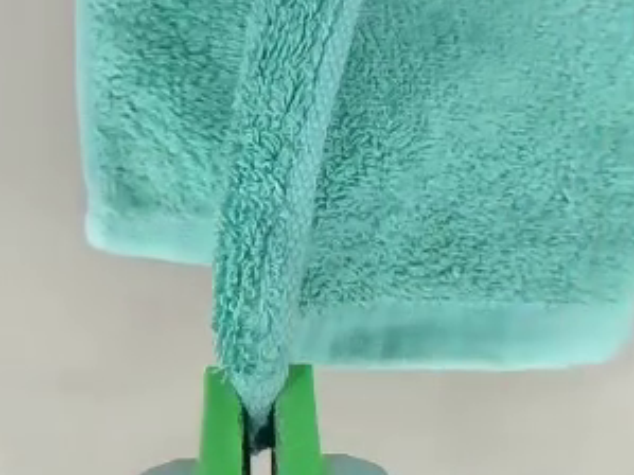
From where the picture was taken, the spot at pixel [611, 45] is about 0.202 metres away.
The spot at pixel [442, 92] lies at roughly 0.208 metres from the camera.
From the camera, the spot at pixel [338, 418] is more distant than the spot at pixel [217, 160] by 0.045 metres.
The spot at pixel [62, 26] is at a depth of 0.218 metres.
